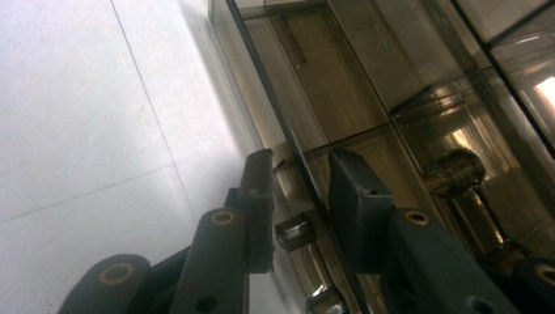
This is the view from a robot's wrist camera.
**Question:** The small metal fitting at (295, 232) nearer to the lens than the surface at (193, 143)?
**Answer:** yes

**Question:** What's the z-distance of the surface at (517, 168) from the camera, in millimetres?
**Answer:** 62mm

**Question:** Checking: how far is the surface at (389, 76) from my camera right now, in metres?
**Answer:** 0.087m

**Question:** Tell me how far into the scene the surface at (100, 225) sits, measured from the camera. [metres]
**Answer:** 0.095m

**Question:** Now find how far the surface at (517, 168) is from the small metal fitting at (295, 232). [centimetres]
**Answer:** 5.4cm

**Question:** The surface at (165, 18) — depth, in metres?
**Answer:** 0.125m

